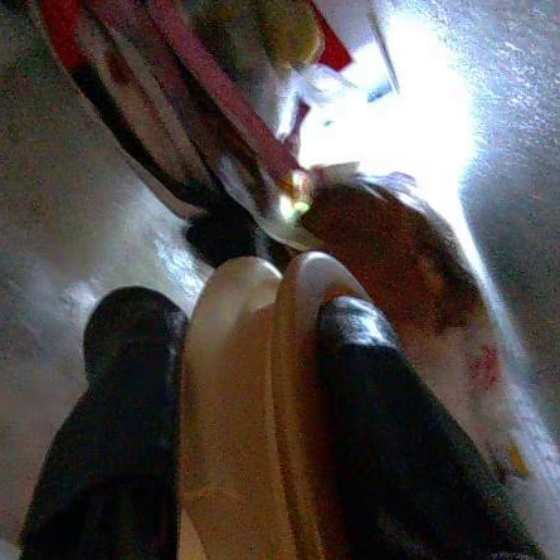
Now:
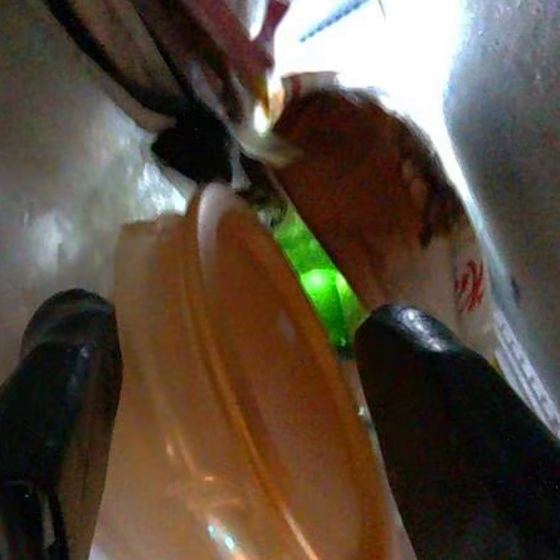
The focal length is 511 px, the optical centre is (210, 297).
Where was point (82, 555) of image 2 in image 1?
on the gripper
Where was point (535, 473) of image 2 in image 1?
on the gripper
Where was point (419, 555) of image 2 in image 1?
on the gripper
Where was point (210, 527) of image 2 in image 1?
out of view
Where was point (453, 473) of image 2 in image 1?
on the gripper
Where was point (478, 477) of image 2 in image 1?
on the gripper
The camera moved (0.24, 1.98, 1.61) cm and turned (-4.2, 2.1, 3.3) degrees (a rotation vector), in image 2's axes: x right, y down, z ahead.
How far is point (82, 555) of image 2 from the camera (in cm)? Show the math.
Same point in image 1: it moves with the camera, so can't triangulate
Depth by eye ≈ 7.1 cm
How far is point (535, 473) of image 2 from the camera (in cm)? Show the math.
Same point in image 1: it moves with the camera, so can't triangulate
Depth by eye ≈ 5.8 cm
